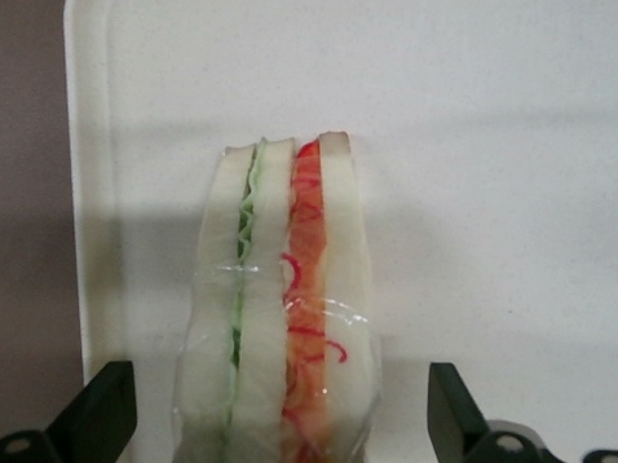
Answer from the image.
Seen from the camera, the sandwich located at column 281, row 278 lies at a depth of 14.7cm.
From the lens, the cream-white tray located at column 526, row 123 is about 18.5cm away.
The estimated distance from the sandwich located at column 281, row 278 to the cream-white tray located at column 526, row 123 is 11.2cm.
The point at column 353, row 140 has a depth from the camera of 18.9cm.
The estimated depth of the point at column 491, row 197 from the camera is 18.9cm.
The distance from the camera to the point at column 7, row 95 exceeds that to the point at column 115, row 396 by 5.8cm.
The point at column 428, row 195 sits 19.0cm from the camera.
